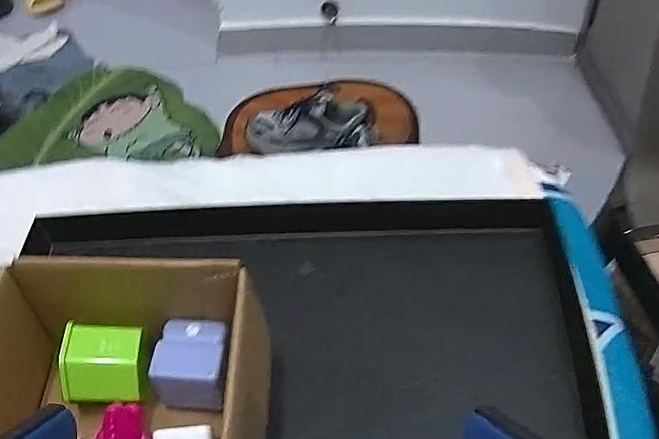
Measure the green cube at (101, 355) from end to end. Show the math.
True size ≈ 5.1 cm
Endpoints: (101, 404), (102, 326)
Size in the image = sqrt((102 - 101)^2 + (404 - 326)^2) = 78 px
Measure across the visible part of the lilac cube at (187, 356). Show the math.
True size ≈ 5.8 cm
Endpoints: (183, 408), (191, 319)
Size in the image = sqrt((191 - 183)^2 + (408 - 319)^2) = 89 px
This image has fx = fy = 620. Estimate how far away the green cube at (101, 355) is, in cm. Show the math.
Depth = focal length * true size / size in the image = 620 * 5.1 / 78 = 40.5 cm
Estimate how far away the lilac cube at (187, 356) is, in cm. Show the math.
Depth = focal length * true size / size in the image = 620 * 5.8 / 89 = 40.4 cm
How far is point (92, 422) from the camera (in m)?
0.395
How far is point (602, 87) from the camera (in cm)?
132.7
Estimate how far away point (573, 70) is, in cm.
142.3
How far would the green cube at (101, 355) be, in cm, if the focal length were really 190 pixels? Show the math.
Depth = focal length * true size / size in the image = 190 * 5.1 / 78 = 12.4 cm
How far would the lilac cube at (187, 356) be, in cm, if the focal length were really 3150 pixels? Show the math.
Depth = focal length * true size / size in the image = 3150 * 5.8 / 89 = 205.3 cm
